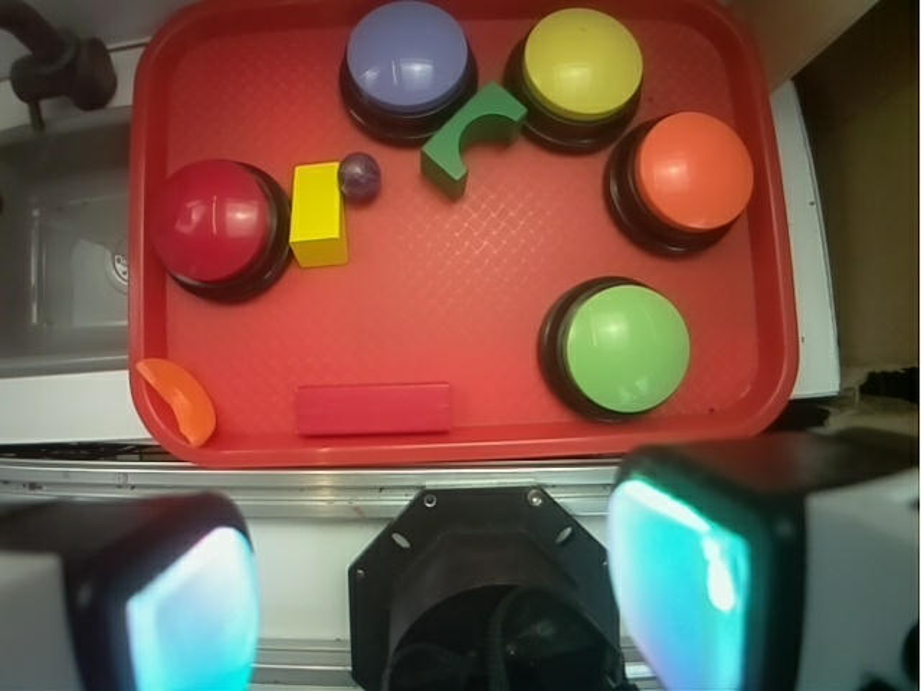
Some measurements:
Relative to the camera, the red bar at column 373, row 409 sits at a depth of 28 centimetres.
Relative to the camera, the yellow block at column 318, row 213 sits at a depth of 28 centimetres.
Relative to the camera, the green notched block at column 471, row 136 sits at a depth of 28 centimetres.
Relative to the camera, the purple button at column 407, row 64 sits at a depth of 27 centimetres.
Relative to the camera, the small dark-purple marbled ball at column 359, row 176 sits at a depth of 27 centimetres.
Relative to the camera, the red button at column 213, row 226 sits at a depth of 27 centimetres.
